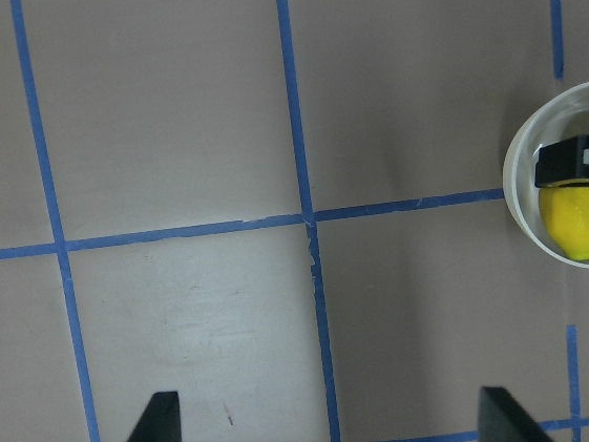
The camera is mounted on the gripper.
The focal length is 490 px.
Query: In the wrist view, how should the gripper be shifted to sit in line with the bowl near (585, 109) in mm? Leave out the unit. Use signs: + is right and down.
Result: (253, -129)
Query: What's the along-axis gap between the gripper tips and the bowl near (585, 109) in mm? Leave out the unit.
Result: 297
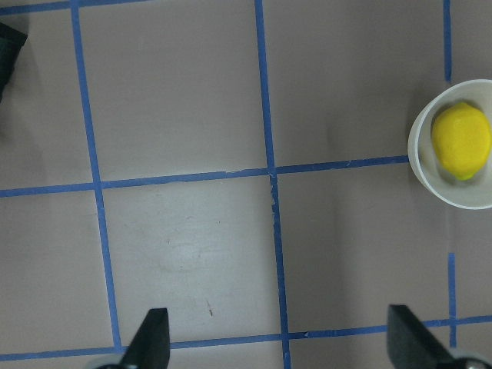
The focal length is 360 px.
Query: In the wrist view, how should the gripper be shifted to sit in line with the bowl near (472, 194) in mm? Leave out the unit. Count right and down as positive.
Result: (271, -14)
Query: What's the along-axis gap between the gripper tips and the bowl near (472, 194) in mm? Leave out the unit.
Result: 298
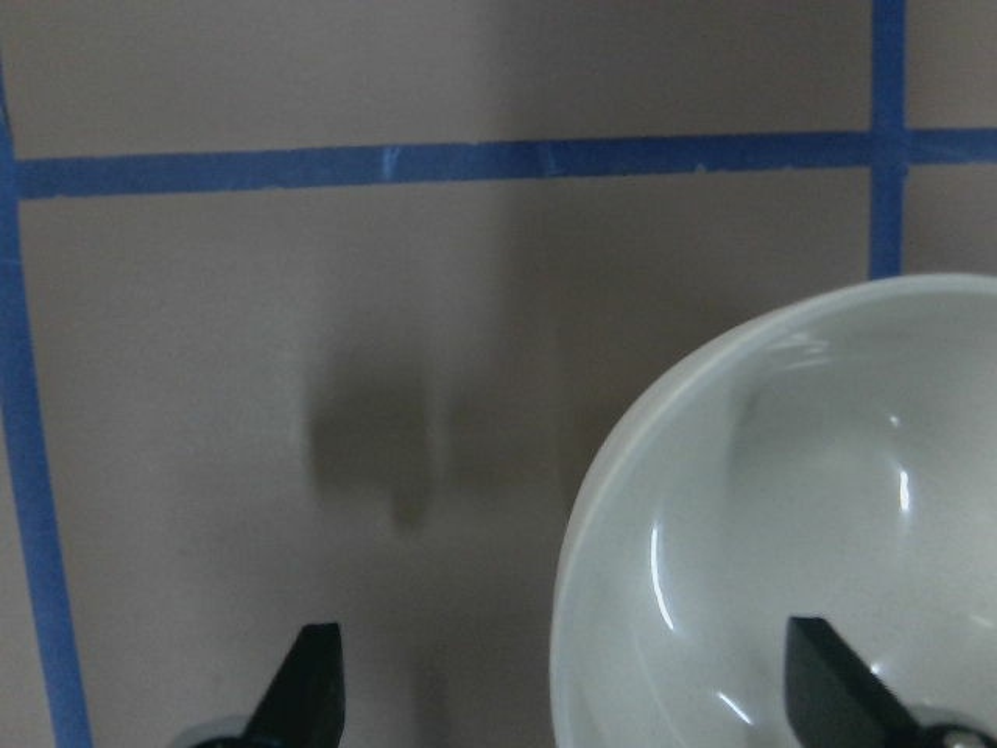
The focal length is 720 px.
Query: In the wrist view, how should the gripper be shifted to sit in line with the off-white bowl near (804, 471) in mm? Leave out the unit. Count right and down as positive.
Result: (72, -26)
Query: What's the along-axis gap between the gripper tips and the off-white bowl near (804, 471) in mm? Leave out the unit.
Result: 47
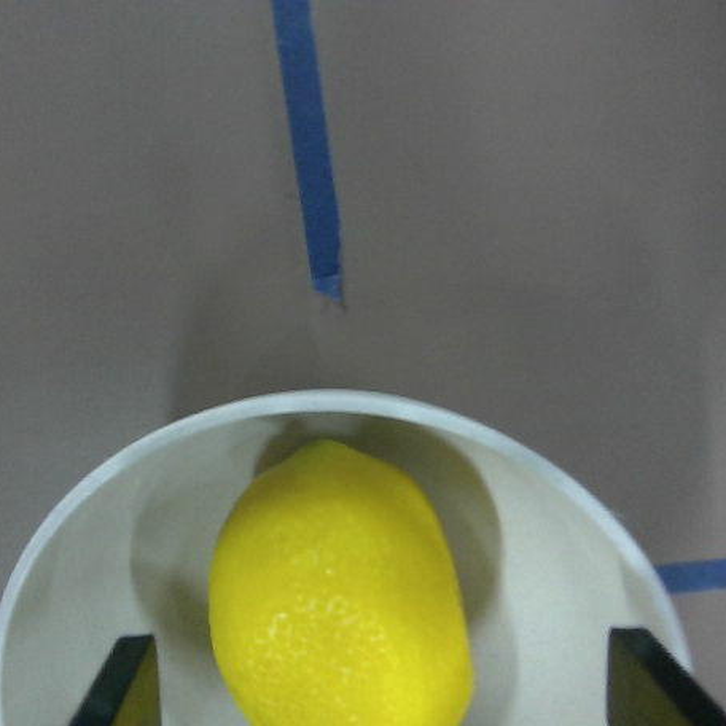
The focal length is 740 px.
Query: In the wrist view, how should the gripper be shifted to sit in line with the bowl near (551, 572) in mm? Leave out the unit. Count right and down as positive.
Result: (51, -1)
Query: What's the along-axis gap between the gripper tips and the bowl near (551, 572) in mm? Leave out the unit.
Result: 43
